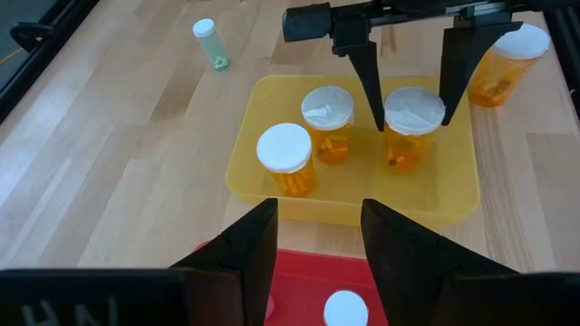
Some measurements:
Using camera axes x forward, y left, z up, what displacement in centimeters would take the gripper's fingertips to the bottle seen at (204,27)? (24.2, 11.6, 18.7)
